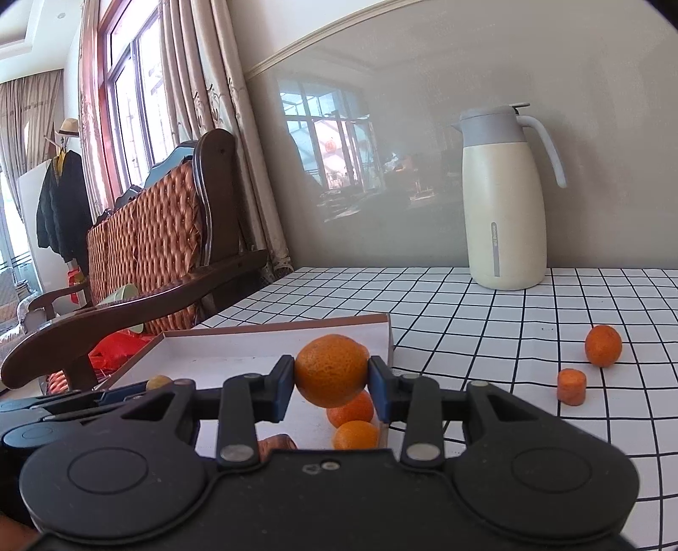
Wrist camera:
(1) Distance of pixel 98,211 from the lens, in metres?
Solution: Close to 1.579m.
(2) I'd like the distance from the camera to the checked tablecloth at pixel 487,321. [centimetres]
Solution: 36.2cm, roughly.
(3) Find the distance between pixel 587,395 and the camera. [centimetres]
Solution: Around 19.6cm.
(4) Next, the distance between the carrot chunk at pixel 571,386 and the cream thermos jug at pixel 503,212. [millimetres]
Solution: Close to 271mm.
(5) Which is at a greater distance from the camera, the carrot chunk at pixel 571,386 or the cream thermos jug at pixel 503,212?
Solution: The cream thermos jug lies farther out.
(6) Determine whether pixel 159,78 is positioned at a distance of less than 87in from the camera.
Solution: Yes.
